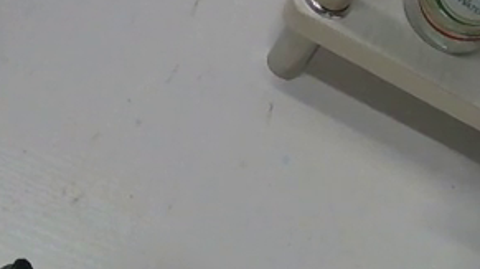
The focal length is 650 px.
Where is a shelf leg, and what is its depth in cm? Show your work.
Position in the image: (291, 53)
Edge pixels: (272, 46), (307, 65)
Span in pixels = √((307 - 272)² + (65 - 46)²) = 40 px
Actual span ≈ 2.5 cm
Distance = focal length · actual span / span in pixels = 650 · 2.5 / 40 = 40.6 cm
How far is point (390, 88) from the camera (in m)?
0.440
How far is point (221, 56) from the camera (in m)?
0.405
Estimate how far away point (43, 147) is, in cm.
34.4
